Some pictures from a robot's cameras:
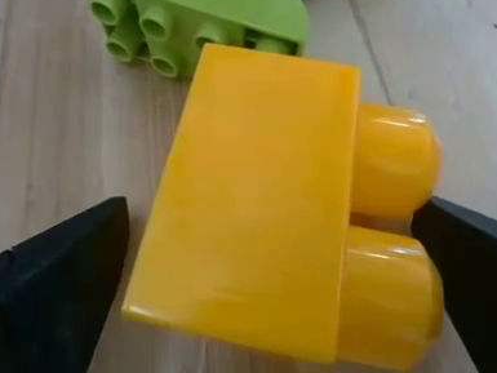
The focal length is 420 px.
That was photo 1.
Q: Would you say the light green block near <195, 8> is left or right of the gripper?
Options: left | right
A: left
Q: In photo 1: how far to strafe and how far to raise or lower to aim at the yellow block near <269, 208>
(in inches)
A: 0.2 inches to the left, 0.6 inches up.
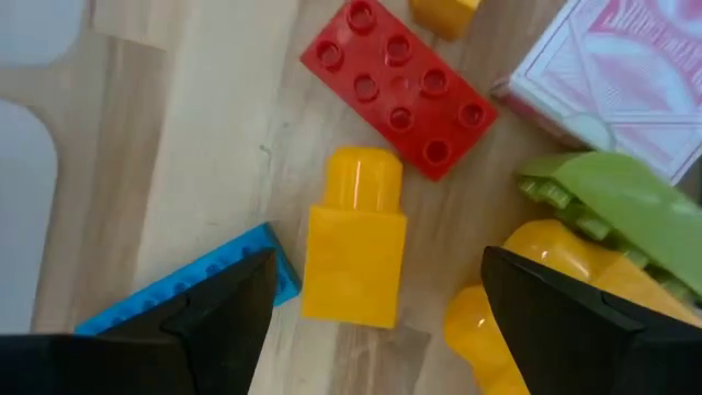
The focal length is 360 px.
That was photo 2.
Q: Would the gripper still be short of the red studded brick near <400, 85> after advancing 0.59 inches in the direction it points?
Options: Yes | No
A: Yes
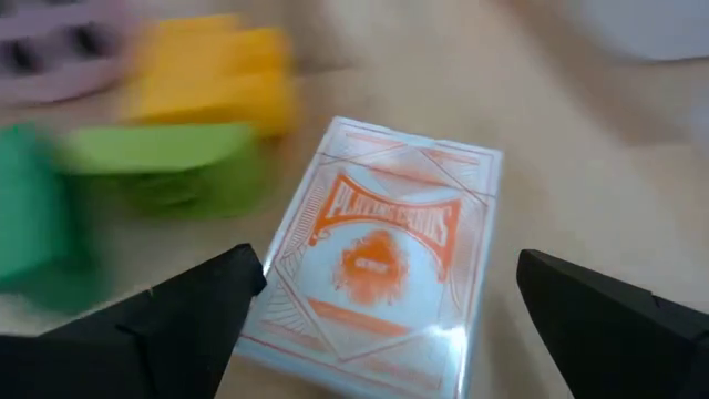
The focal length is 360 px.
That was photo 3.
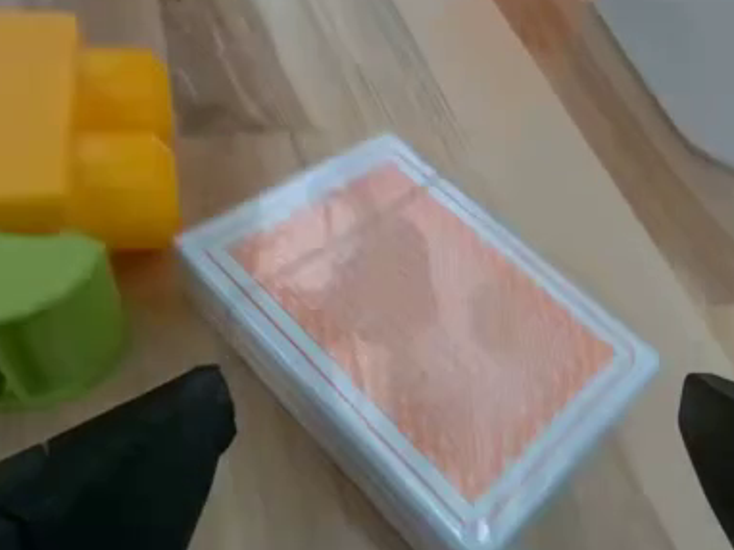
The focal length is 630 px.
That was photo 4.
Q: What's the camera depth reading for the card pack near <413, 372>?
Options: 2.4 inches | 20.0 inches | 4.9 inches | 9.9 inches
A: 4.9 inches
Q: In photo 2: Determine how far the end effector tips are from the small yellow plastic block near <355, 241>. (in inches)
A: 0.5 inches.
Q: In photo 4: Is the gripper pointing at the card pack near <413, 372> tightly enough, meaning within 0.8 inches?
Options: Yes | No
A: Yes
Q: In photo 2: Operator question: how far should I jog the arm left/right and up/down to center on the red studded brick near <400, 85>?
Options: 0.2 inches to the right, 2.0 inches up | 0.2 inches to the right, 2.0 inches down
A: 0.2 inches to the right, 2.0 inches up
